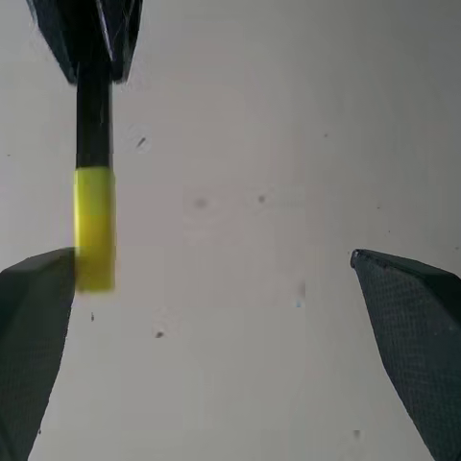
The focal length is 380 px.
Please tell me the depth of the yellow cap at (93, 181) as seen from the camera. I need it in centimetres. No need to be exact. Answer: Its depth is about 10 cm.
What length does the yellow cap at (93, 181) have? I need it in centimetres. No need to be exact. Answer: Estimated 3 cm.
